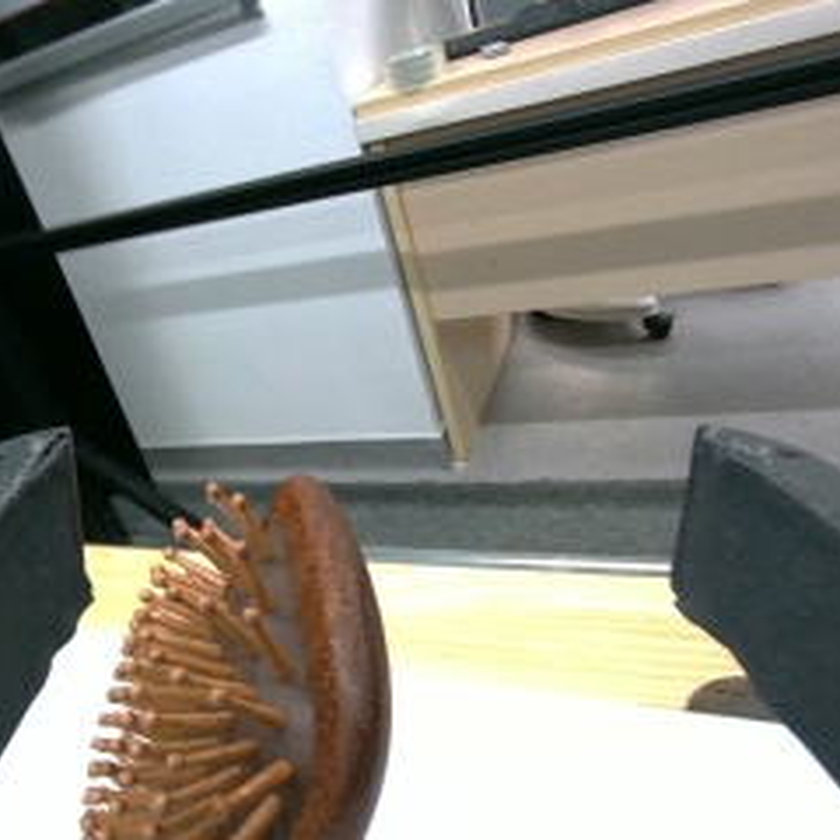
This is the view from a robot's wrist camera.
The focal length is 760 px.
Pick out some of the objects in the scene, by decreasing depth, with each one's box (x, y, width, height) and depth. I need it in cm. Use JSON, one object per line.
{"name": "wooden desk", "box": [80, 546, 662, 164], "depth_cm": 37.2}
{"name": "brown wooden hairbrush", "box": [80, 476, 312, 364], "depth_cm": 12.5}

